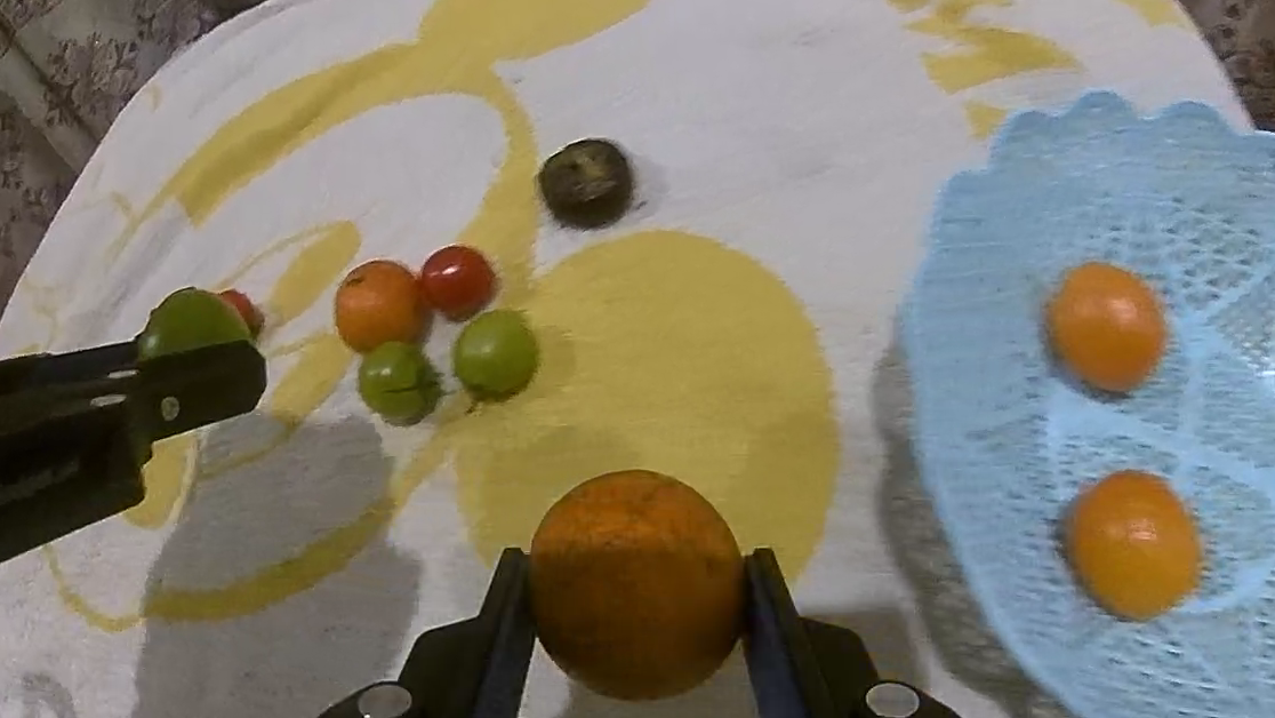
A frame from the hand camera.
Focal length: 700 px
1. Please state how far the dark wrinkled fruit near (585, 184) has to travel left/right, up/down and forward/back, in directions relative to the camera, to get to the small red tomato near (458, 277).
left: 48 millimetres, down: 36 millimetres, back: 5 millimetres
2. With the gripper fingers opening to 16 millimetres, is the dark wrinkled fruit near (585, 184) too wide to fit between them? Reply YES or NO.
YES
